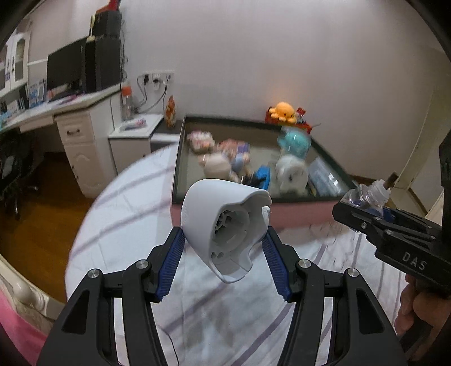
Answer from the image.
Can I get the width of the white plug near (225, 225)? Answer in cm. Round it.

It's about 5 cm across.

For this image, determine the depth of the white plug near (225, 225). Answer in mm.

The white plug near (225, 225) sits about 117 mm away.

